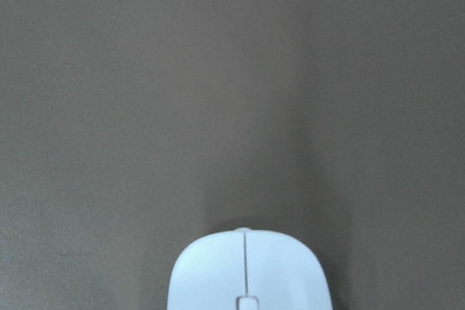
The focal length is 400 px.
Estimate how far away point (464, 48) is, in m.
0.139
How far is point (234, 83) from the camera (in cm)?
14.5
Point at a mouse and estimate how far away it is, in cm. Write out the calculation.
Location: (249, 289)
Opposite edges: (169, 289), (328, 289)
Apparent size = 328 - 169 = 159 px
Real size ≈ 4.9 cm
Distance = focal length × real size / apparent size = 400 × 4.9 / 159 = 12.3 cm
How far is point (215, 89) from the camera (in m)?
0.146
